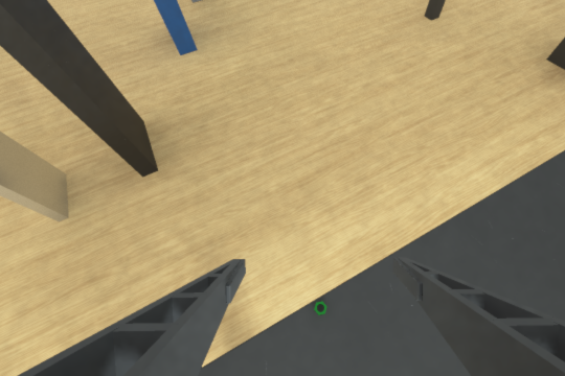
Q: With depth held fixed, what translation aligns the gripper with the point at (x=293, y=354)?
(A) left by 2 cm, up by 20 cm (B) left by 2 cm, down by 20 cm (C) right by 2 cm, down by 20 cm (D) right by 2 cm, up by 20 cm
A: B
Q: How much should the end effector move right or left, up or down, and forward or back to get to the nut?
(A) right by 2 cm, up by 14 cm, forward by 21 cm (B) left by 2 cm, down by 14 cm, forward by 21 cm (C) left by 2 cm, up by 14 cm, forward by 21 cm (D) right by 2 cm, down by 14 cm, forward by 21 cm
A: D
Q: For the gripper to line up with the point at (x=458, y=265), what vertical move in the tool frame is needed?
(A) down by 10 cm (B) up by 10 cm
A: A
